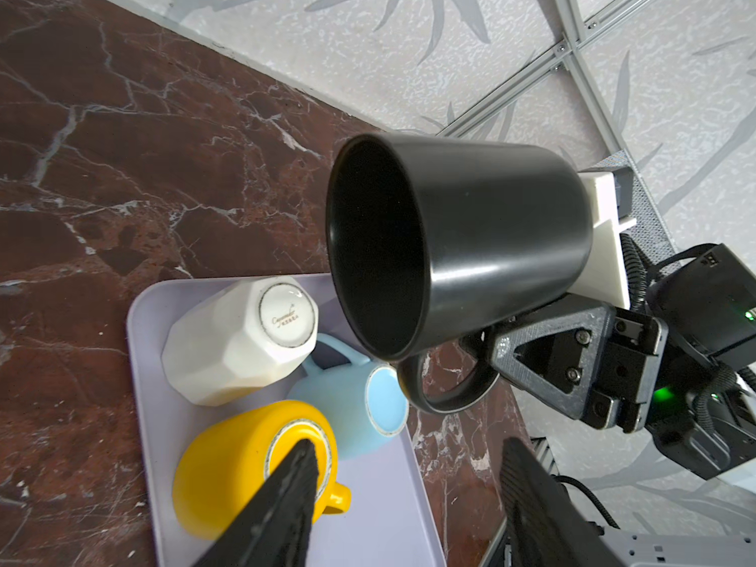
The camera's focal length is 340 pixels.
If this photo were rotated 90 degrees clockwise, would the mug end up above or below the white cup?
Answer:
below
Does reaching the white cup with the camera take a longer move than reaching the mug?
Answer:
yes
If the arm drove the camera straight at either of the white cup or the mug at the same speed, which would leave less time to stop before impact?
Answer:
the mug
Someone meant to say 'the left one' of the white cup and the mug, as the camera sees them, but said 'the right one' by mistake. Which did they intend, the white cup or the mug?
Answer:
the white cup
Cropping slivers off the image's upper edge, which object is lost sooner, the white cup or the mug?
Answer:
the mug
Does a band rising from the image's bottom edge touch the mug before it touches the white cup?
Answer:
no
